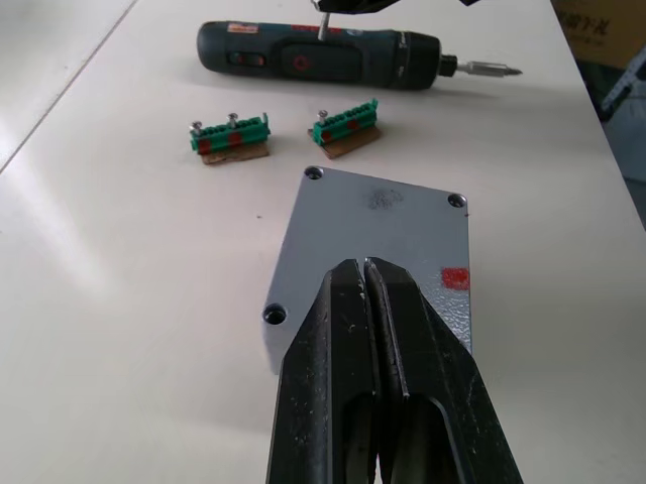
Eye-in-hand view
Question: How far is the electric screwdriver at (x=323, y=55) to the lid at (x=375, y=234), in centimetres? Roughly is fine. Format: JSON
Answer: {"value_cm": 17}

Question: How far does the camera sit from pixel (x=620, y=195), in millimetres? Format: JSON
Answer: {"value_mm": 257}

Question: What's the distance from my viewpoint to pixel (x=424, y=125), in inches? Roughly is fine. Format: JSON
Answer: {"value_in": 11}

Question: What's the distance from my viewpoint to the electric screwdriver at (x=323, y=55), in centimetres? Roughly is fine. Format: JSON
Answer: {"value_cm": 27}

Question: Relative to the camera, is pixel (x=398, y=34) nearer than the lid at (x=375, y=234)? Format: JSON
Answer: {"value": false}

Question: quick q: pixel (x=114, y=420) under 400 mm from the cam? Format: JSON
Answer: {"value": true}

